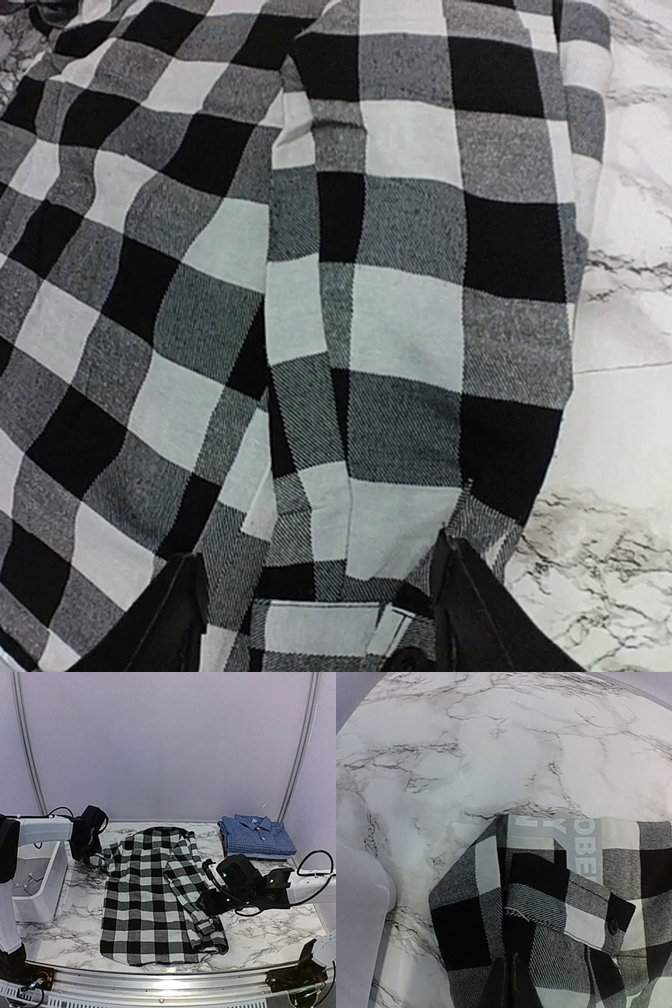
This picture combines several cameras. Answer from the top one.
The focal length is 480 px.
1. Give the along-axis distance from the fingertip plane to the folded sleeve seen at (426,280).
That'd be 95 mm.
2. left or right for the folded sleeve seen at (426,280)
Looks like right.
